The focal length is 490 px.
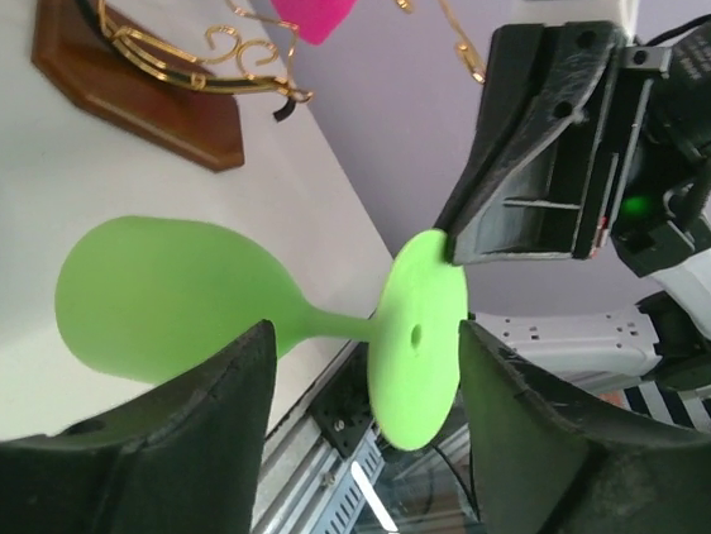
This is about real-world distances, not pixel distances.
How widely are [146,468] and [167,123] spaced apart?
1.562 ft

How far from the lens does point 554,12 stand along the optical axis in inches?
8.78

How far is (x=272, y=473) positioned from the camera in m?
0.434

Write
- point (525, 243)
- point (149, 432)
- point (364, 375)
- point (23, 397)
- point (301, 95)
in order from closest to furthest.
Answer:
point (149, 432) → point (525, 243) → point (23, 397) → point (301, 95) → point (364, 375)

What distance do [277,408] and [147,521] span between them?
422mm

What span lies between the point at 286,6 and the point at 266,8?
267 mm

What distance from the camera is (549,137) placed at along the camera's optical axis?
0.194 meters

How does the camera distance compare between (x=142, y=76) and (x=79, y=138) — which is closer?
(x=79, y=138)

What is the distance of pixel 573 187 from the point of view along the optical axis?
0.702ft

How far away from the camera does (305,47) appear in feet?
2.587

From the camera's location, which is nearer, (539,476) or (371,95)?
(539,476)

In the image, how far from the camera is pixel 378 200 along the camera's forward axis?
82.6cm

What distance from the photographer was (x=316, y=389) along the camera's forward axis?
527 millimetres

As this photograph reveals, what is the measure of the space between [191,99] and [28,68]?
155 millimetres

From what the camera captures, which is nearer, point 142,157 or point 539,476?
point 539,476

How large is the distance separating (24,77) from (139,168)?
10.6cm

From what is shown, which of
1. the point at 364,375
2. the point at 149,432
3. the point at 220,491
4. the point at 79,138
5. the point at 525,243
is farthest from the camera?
the point at 364,375

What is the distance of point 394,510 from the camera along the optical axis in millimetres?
541

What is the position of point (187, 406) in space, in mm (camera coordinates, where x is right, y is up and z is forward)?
(-29, -24, 84)

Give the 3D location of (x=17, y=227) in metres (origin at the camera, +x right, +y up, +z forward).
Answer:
(-0.233, 0.027, 0.345)

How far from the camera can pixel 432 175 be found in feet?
2.555

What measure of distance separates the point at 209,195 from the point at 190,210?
37 millimetres

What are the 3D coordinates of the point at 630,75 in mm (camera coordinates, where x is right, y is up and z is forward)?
(119, 83, 207)
